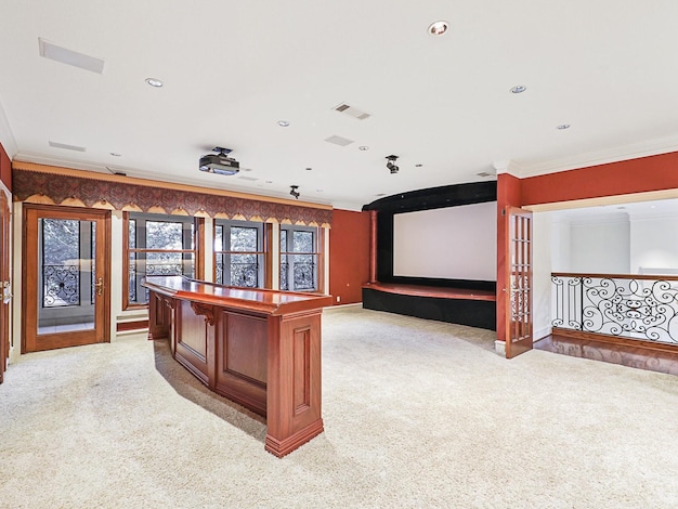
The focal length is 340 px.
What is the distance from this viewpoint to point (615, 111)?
313 cm

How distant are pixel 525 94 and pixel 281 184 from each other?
457 cm

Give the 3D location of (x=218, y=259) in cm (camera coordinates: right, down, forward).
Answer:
(-252, 10, 712)

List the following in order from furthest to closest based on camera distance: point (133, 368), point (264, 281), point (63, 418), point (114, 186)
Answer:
point (264, 281) > point (114, 186) > point (133, 368) > point (63, 418)

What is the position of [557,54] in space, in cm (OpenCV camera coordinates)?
(147, -134, 228)

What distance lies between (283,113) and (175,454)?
292 centimetres

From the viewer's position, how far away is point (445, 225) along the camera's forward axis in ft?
26.2

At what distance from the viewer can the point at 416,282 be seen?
854 centimetres

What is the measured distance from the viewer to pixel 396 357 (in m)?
4.50

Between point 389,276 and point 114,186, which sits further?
point 389,276

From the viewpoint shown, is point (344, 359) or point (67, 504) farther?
point (344, 359)

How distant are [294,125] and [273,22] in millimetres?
1590

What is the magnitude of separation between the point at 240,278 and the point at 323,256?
2.07 m

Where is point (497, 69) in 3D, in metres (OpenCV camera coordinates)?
(1.15, -1.34, 2.47)

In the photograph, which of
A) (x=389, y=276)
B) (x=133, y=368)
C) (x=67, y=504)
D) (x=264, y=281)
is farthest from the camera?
(x=389, y=276)

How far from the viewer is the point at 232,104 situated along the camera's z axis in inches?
121

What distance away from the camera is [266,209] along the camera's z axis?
715 cm

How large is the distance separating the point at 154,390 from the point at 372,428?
7.27 ft

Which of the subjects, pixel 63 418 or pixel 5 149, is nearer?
pixel 63 418

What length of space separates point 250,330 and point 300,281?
18.7 feet

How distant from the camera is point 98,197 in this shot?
17.1 ft

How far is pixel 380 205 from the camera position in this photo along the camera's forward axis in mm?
8236

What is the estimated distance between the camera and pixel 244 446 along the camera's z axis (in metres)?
2.35
